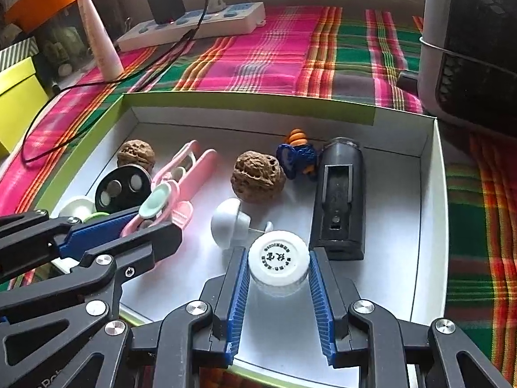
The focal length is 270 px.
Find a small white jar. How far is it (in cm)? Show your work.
Location: (278, 264)
Edges: (278, 230), (278, 296)
Apparent span = 296 - 230 = 66 px
Real span ≈ 2.9 cm
Depth = focal length · real span / apparent span = 270 · 2.9 / 66 = 11.9 cm
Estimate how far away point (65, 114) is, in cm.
28.5
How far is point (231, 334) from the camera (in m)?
0.071
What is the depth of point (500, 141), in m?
0.155
